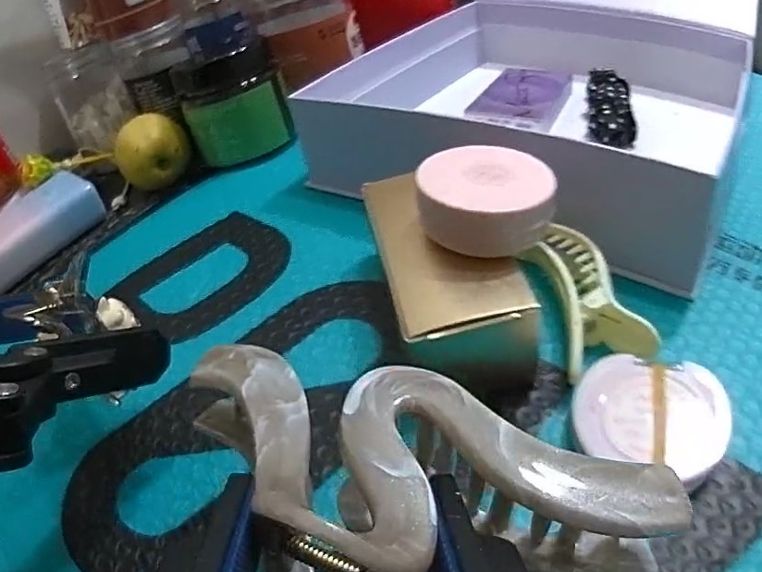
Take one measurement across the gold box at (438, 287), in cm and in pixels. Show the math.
Actual size ≈ 4.5 cm
Edges: (393, 300), (519, 265)
Apparent size = √((519 - 393)² + (300 - 265)²) = 131 px
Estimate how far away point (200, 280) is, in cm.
28.8
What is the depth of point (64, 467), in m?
0.211
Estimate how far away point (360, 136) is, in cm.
27.8
